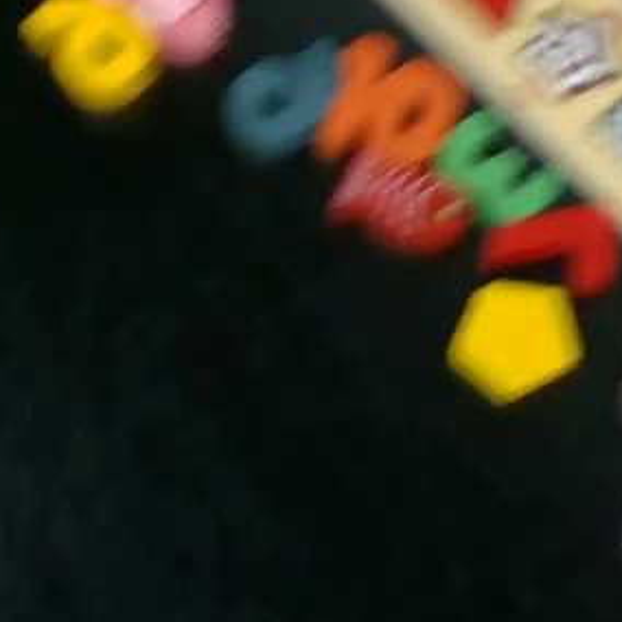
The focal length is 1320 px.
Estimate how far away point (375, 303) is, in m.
0.406
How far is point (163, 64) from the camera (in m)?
0.425
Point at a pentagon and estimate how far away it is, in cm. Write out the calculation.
Pixel: (517, 342)
Endpoints: (451, 369), (573, 304)
Size in pixels = sqrt((573 - 451)^2 + (369 - 304)^2) = 138 px
True size ≈ 4.3 cm
Distance from the camera = focal length * true size / size in pixels = 1320 * 4.3 / 138 = 41.1 cm
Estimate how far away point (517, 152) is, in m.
0.423
